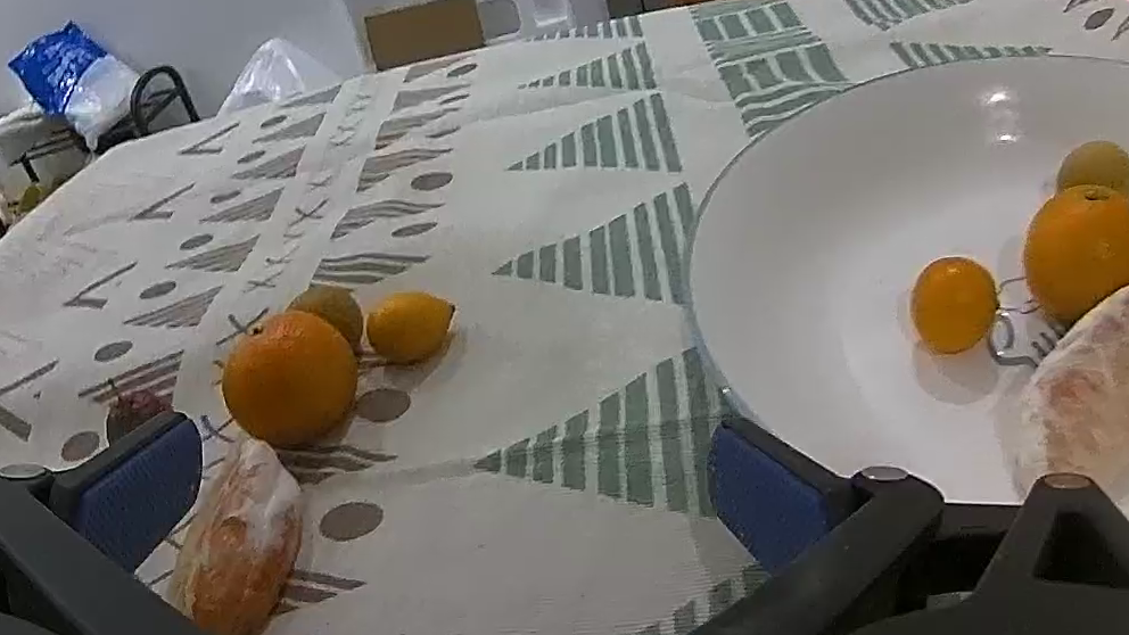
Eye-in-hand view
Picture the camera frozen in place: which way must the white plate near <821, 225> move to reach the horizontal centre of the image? Left.
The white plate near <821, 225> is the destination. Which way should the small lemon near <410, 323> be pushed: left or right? Right.
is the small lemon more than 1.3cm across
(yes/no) Yes.
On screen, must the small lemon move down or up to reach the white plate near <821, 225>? Up.
